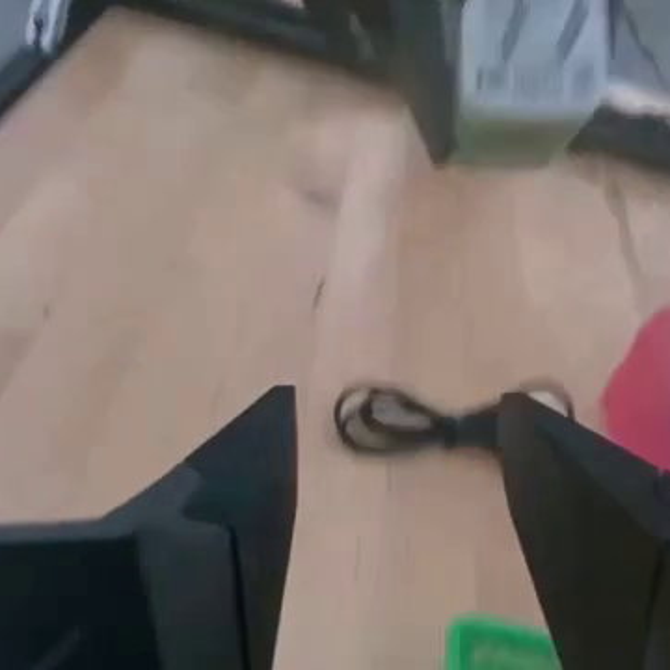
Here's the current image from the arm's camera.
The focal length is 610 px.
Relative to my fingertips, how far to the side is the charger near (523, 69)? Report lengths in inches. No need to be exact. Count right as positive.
+1
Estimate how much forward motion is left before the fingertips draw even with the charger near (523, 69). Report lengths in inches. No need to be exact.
2
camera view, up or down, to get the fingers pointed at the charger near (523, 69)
up
